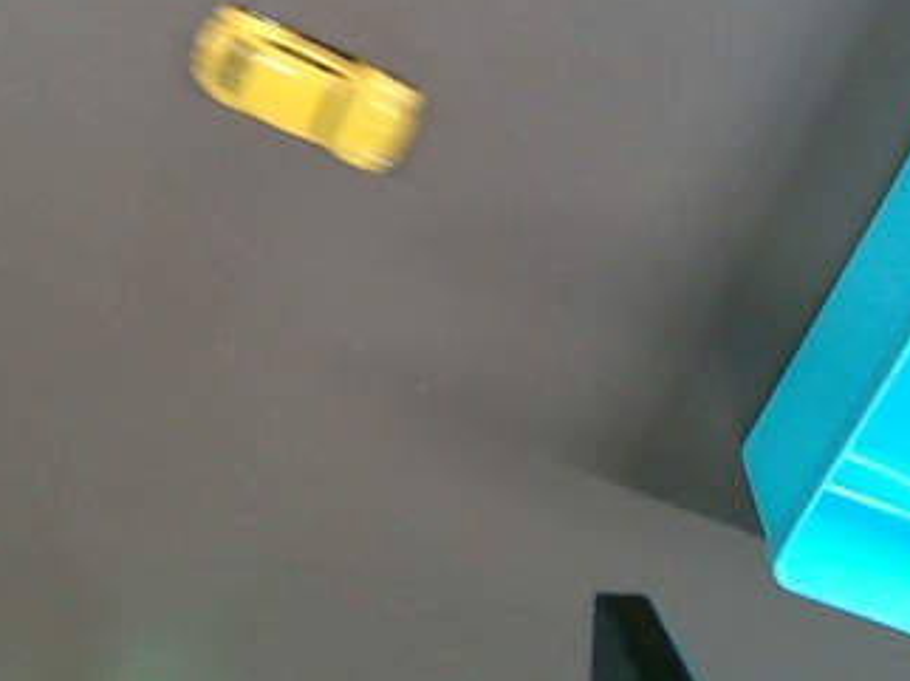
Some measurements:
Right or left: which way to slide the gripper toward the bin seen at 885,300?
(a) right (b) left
a
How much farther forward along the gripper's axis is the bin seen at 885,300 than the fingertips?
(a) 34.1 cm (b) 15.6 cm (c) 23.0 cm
a
